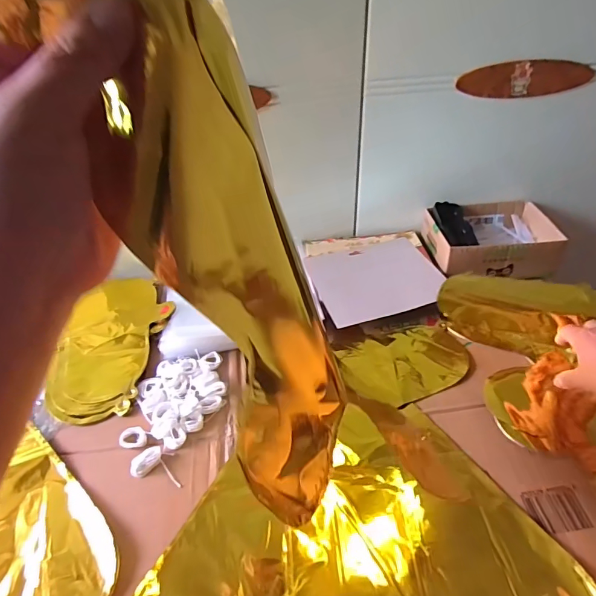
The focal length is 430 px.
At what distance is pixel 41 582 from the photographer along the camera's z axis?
41.0 cm

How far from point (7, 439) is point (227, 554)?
0.316 metres

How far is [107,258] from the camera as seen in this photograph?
6.98 inches

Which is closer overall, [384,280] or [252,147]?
[252,147]

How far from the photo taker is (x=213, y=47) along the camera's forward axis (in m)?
0.174

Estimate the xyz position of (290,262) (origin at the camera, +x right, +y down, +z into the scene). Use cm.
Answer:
(-0.4, -2.0, 23.5)

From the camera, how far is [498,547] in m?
0.415

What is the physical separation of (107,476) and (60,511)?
51mm

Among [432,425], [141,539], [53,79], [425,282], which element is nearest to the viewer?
[53,79]

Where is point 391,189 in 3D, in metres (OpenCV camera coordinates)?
(0.158, -0.184, 0.717)

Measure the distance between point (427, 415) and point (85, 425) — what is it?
16.46 inches

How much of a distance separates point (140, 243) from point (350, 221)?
0.624 meters

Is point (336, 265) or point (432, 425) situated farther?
point (336, 265)

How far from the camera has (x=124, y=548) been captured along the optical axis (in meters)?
0.417

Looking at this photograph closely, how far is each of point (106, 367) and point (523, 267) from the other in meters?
0.646

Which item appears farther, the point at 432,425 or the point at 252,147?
the point at 432,425

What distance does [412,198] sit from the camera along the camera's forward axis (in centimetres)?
72.9

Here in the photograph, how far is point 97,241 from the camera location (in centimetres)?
17.0

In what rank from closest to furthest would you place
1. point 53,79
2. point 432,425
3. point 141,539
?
point 53,79, point 141,539, point 432,425

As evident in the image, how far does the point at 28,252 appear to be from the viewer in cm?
14.6

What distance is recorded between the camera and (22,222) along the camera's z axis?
0.467 ft

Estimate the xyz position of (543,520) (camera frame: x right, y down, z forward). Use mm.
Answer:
(243, 219, 434)

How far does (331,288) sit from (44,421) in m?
0.421
